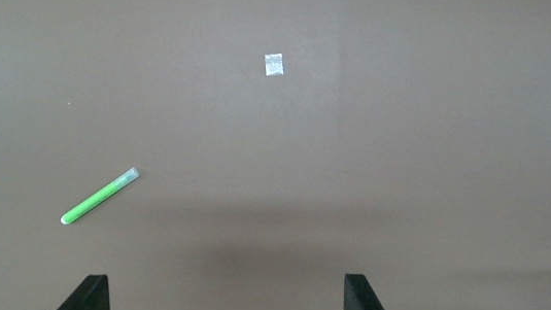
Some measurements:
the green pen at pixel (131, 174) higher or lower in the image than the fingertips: Higher.
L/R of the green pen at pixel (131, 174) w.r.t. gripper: Left.
